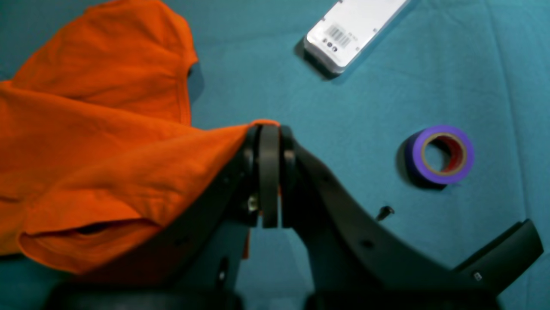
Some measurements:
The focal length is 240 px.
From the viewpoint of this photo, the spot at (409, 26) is 229 millimeters away.
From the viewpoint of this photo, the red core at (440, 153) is 218 millimeters away.
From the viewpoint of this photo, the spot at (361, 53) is 228 millimeters away.
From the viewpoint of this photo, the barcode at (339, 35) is 212 millimeters away.
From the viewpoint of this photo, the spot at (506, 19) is 228 millimeters away.
